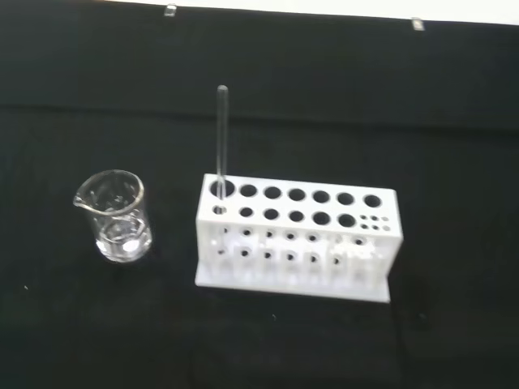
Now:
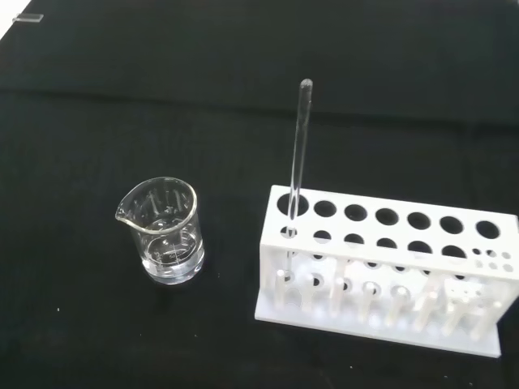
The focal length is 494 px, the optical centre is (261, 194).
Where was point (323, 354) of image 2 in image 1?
[252, 308]
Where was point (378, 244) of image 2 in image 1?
[290, 215]
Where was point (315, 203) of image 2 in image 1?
[239, 186]
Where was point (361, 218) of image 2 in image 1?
[276, 196]
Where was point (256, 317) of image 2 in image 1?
[196, 283]
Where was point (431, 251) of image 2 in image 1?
[329, 219]
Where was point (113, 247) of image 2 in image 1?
[71, 235]
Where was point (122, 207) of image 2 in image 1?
[79, 196]
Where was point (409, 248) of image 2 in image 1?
[314, 217]
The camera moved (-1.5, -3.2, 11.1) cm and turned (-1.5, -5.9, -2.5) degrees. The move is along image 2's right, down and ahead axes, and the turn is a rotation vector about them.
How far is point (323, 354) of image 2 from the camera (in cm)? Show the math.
Same point in image 1: (252, 308)
Lens distortion: small
Corrected for the turn = (252, 308) rotated by (1.5, 5.9, 2.5) degrees = (298, 295)
Shift in y = 295 - 354 = -59 px
Pixels from centre = 295 - 194 = 101 px
Depth = (focal length * move down - pixels from centre * move ahead) / shift = (494 * (-3.2) - 101 * 11.1) / (-59) = (-1580.8 - 1121.1) / (-59) = -2701.9 / (-59) = 45.8 cm
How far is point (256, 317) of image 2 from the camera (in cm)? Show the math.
Same point in image 1: (196, 283)
Lens distortion: small
Corrected for the turn = (196, 283) rotated by (1.5, 5.9, 2.5) degrees = (244, 267)
Shift in y = 267 - 317 = -50 px
Pixels from centre = 267 - 194 = 73 px
Depth = (focal length * move down - pixels from centre * move ahead) / shift = (494 * (-3.2) - 73 * 11.1) / (-50) = (-1580.8 - 810.3) / (-50) = -2391.1 / (-50) = 47.8 cm
